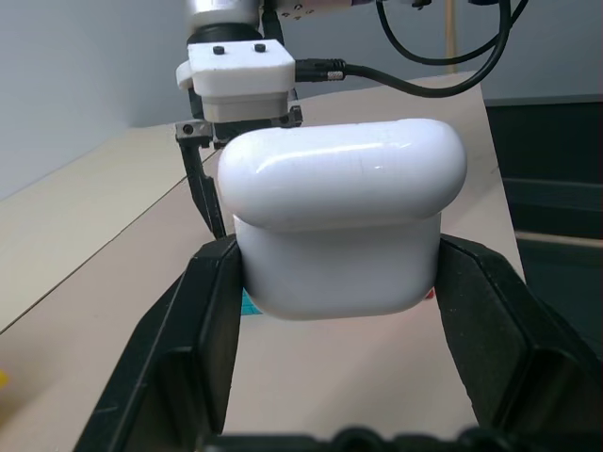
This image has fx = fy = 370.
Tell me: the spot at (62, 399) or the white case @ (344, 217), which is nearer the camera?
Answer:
the white case @ (344, 217)
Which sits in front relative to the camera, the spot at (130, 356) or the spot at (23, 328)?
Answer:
the spot at (130, 356)
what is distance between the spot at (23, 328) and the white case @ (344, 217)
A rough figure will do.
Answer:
approximately 33 centimetres
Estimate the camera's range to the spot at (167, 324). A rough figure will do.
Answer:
approximately 6 centimetres
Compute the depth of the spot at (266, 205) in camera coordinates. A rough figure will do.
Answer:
approximately 7 centimetres
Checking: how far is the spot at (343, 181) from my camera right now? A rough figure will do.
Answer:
approximately 7 centimetres
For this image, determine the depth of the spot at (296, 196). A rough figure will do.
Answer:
approximately 7 centimetres
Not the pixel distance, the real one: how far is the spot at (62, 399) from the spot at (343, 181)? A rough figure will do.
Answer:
approximately 24 centimetres
